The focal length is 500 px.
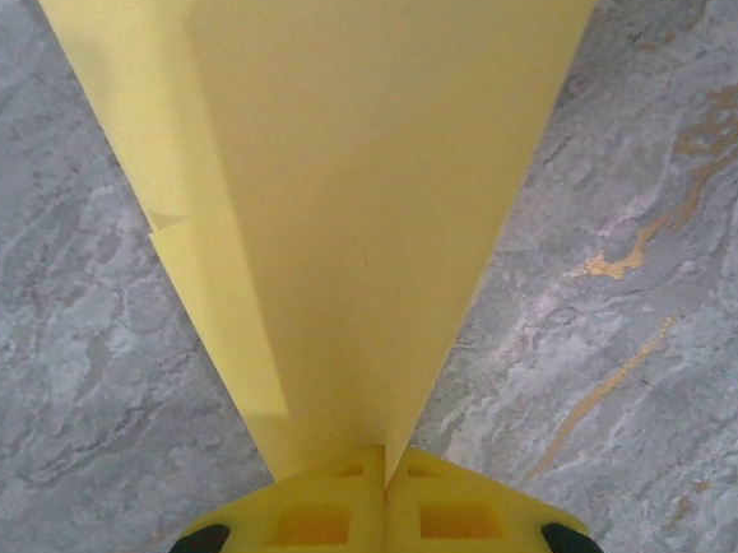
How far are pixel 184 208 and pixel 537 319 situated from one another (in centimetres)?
6.5

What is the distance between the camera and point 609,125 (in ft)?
0.289

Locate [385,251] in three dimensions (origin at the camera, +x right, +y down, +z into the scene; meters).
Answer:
(0.003, -0.004, 0.087)

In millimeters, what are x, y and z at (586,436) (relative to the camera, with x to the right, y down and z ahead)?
(43, 31, 96)

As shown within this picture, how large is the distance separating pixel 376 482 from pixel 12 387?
0.217 ft

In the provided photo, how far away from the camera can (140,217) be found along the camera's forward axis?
0.085 meters

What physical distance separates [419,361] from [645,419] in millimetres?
47

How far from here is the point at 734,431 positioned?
98mm

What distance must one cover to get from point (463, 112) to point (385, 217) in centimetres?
2.2

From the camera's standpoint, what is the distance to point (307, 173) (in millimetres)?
82

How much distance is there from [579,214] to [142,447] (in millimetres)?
90

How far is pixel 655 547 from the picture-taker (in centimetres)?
10.0

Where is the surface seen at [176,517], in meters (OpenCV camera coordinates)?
(-0.036, 0.045, 0.093)

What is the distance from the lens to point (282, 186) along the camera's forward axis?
8.2cm

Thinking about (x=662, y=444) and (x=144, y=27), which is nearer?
(x=144, y=27)

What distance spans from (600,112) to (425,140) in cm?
3.2

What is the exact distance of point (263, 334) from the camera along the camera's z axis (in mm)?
86

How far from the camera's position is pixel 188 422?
9.0 cm

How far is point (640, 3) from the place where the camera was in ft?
0.281
